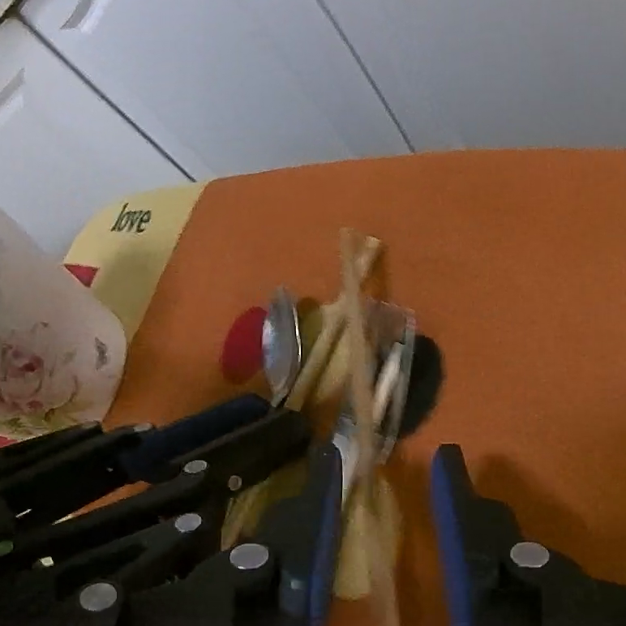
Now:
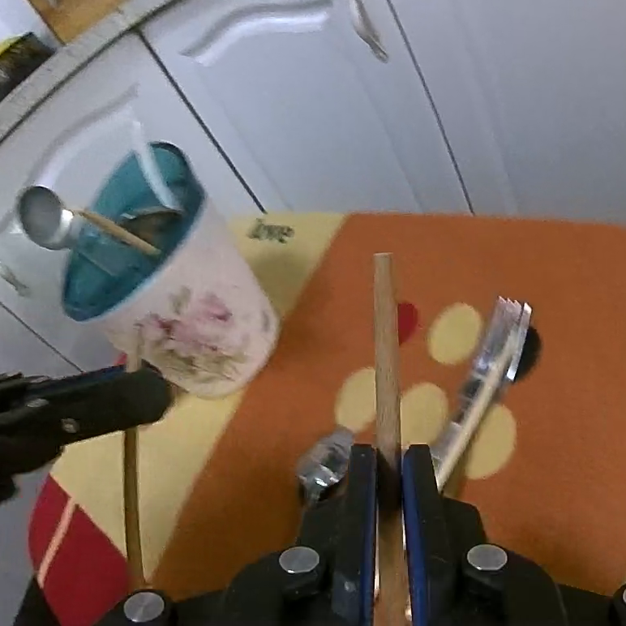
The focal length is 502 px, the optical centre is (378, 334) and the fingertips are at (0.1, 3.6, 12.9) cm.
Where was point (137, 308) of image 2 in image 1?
out of view
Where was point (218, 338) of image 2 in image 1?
[35, 392]
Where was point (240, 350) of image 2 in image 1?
[70, 397]
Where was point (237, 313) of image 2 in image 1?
[53, 356]
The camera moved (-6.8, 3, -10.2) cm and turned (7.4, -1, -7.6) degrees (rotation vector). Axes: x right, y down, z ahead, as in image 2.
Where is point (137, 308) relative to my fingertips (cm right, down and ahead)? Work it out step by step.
In image 1: out of view, so can't triangulate
Estimated depth: about 25.7 cm
Right of the camera: about -13.5 cm
Down from the camera: about -1.4 cm
Offset = (right, down, depth) - fingertips = (-13.5, -1.4, 25.7) - (0.1, 3.6, 12.9) = (-13.6, -5.0, 12.8) cm
Between the fingers? no
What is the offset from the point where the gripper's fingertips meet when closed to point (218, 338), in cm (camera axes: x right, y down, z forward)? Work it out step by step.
In image 1: (35, 392)
Lens distortion: too large to triangulate
Estimated depth: about 30.6 cm
Right of the camera: about -10.1 cm
Down from the camera: about 0.3 cm
Offset = (right, down, depth) - fingertips = (-10.1, 0.3, 30.6) - (0.1, 3.6, 12.9) = (-10.2, -3.3, 17.7) cm
Between the fingers? no
